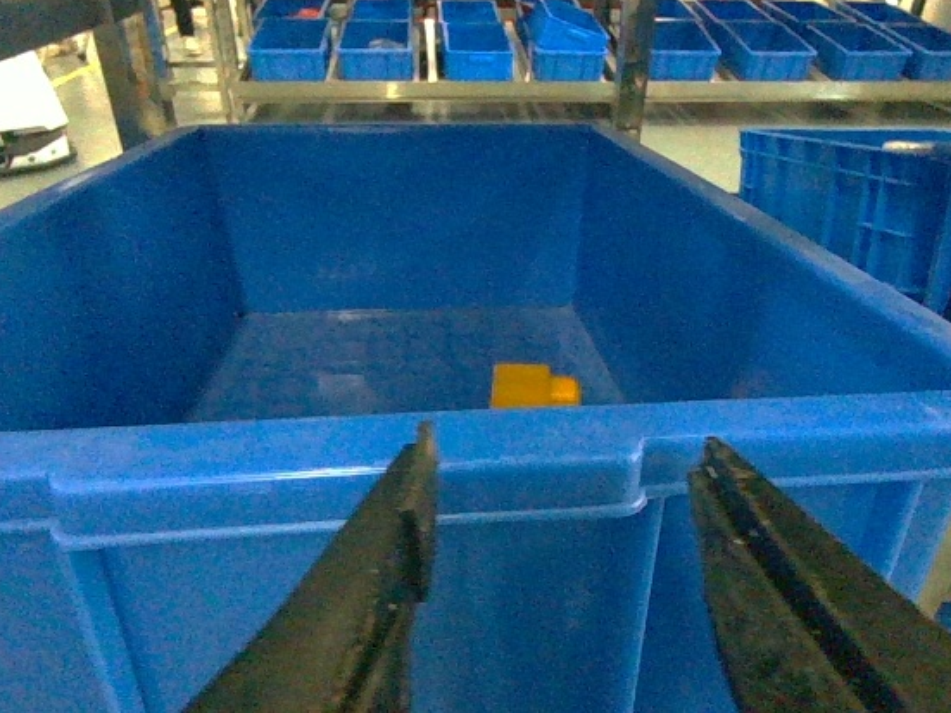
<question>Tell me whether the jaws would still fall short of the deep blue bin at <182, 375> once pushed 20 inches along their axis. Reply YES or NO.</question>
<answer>NO.</answer>
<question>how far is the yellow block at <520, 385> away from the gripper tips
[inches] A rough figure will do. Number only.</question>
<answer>13</answer>
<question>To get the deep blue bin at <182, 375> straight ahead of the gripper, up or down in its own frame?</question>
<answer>down</answer>
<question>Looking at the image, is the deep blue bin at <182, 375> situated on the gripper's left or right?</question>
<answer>left</answer>
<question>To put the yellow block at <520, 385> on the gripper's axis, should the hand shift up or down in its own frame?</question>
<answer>down</answer>
